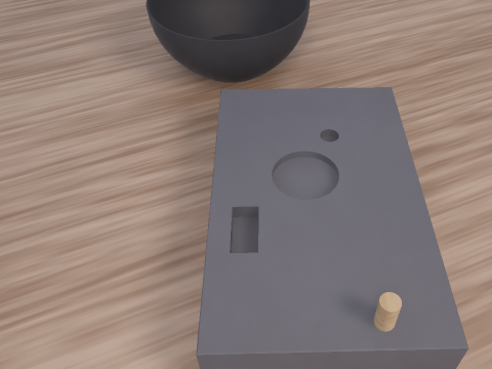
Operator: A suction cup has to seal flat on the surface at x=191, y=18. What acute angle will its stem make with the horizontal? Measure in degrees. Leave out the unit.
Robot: 35
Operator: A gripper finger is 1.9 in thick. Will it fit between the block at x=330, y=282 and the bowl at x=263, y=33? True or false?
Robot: False.
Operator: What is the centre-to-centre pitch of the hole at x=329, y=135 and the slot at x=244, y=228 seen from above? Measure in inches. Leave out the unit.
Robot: 3.0
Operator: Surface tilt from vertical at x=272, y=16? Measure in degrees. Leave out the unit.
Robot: 36
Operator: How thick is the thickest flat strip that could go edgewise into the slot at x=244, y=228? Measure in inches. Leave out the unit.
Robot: 0.5
